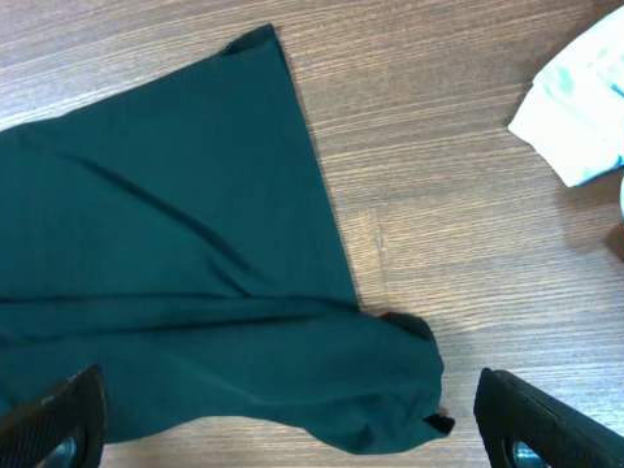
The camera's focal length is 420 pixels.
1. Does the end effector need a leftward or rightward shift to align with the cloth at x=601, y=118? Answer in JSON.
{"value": "right"}
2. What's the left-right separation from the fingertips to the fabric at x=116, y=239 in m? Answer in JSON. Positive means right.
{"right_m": -0.156}
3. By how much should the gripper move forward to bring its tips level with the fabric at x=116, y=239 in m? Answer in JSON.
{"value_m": 0.244}
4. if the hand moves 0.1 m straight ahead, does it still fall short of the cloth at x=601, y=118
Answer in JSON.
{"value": true}
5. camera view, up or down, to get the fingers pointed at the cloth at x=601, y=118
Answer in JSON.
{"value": "up"}
